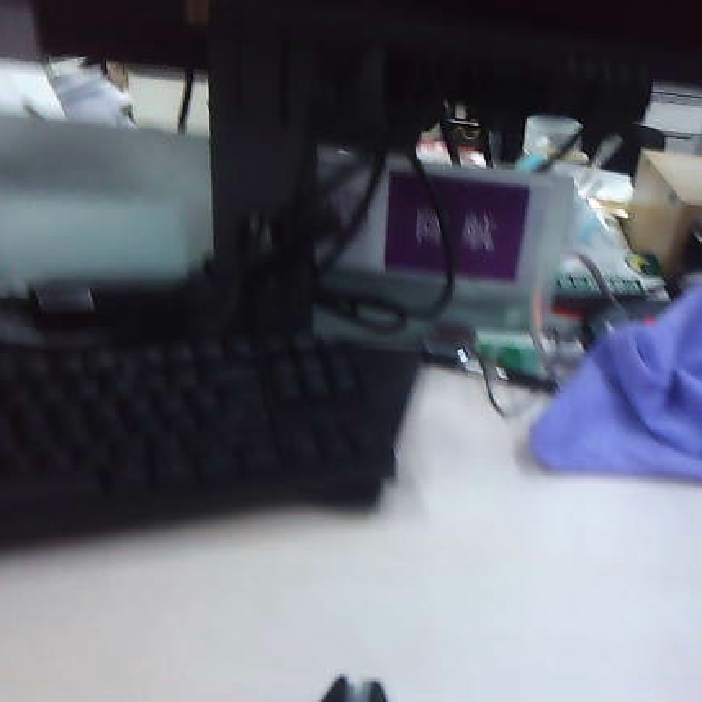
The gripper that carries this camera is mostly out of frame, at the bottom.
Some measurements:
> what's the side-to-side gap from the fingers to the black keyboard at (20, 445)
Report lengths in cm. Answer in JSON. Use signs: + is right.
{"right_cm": -22.0}
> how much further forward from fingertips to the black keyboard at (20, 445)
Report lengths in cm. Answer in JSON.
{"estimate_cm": 28.1}
